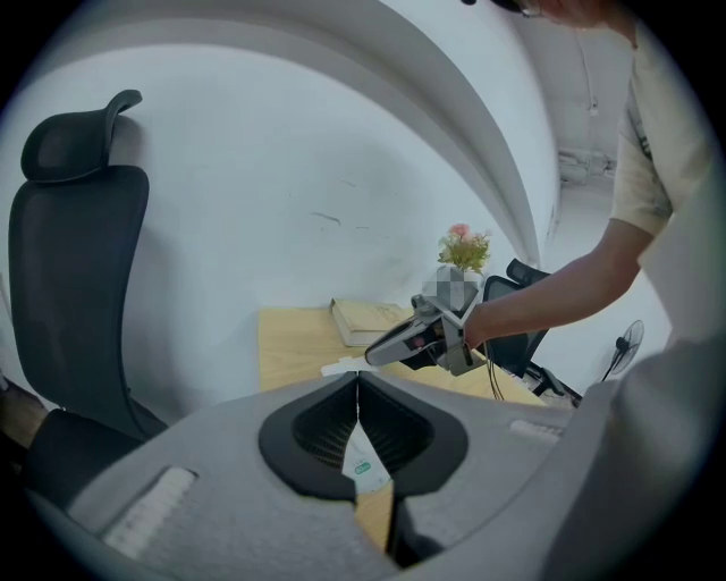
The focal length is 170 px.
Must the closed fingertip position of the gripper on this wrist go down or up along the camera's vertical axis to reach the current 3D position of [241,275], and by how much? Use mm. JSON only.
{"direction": "up", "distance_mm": 85}

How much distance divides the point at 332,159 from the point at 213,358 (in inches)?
23.98

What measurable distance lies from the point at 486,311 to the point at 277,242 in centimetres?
43.6

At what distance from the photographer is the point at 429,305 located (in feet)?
0.78

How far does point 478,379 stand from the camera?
36.8cm

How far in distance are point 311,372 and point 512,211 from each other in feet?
4.79

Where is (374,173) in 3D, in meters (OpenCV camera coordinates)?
(0.033, -0.310, 0.406)

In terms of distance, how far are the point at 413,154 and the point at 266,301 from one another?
0.60 m

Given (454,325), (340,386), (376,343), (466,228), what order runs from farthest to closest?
(466,228), (376,343), (454,325), (340,386)

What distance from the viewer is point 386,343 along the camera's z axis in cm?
25.2

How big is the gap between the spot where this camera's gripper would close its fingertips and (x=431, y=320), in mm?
141

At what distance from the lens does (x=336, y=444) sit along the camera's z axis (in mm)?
73

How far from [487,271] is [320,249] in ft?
3.70

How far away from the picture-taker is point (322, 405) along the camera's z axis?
66mm

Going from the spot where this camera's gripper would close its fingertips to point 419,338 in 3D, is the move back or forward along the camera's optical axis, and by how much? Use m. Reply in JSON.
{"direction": "forward", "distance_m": 0.120}

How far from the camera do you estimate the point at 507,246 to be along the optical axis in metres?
1.09

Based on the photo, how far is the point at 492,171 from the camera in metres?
0.62

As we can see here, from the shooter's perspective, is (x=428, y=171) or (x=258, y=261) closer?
(x=258, y=261)

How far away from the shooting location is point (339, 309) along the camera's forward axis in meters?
0.42

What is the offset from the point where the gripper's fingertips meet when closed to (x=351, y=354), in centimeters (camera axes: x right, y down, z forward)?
(-3.2, 8.5, 23.5)

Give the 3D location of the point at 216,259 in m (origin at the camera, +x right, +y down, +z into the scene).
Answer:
(-0.321, -0.065, 0.306)

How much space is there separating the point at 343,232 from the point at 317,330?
0.26 m

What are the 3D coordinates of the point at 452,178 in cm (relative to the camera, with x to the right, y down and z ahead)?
(34.2, -42.2, 54.5)

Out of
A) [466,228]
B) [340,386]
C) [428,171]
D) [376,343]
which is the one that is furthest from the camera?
[428,171]

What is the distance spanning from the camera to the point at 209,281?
1.026 ft

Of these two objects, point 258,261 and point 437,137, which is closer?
point 258,261
